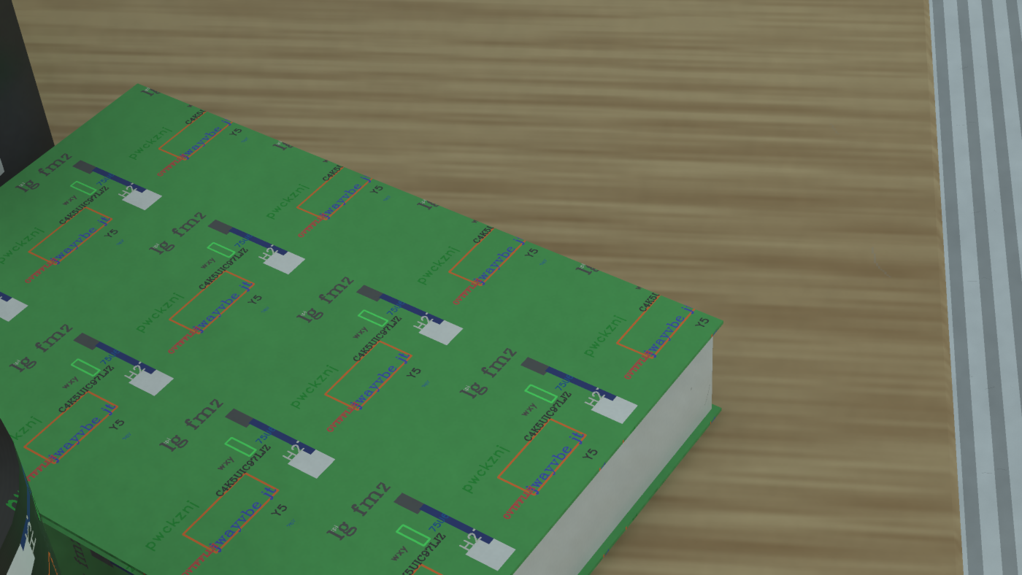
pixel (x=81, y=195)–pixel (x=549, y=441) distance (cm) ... 15.9
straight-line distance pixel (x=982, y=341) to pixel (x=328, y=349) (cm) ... 109.8
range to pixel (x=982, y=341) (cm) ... 145.5
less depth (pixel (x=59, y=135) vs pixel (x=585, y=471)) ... pixel (x=585, y=471)
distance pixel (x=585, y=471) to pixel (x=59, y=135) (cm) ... 24.1
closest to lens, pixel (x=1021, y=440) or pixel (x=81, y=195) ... pixel (x=81, y=195)
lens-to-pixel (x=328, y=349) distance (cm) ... 44.1
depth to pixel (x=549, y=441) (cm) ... 41.4
